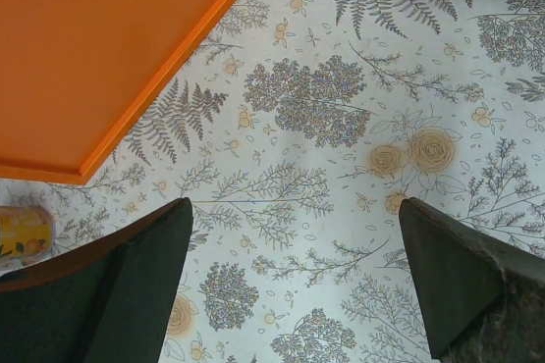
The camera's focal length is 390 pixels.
How far in the gripper's pointing direction does the can lie beyond the fingertips? -> 9.8 cm.
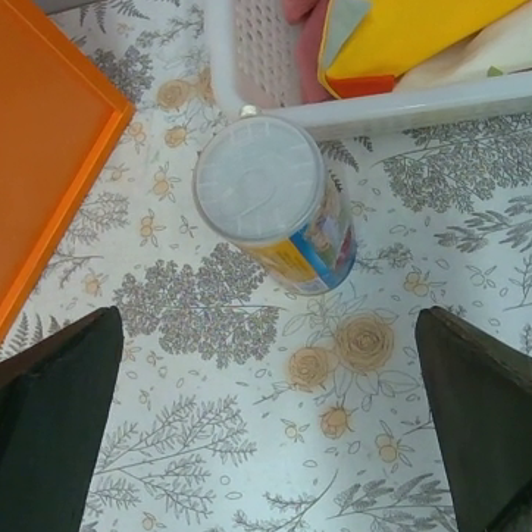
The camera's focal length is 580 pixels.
How far in the gripper's pointing direction does the white basket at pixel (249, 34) lie beyond the fingertips? -> 26.6 cm.
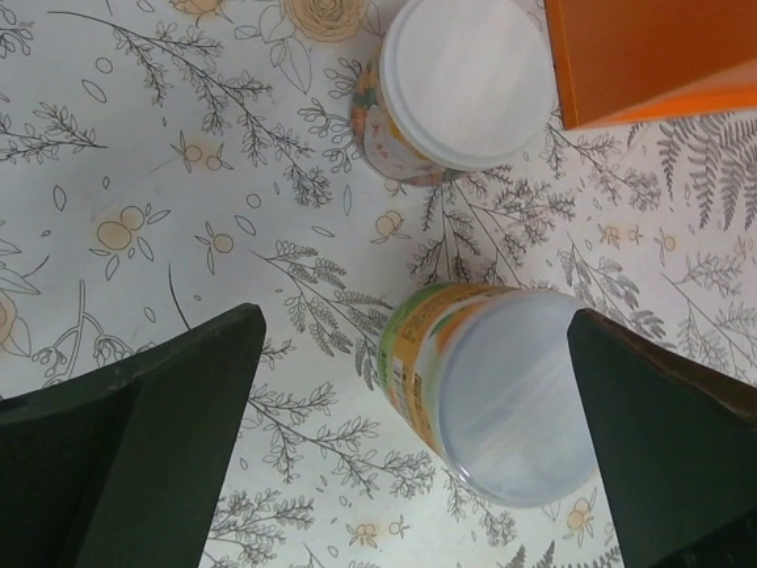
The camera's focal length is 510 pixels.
How far in the gripper's pointing direction does the translucent white lid at pixel (467, 68) lie beyond the fingertips? -> 8.2 cm.
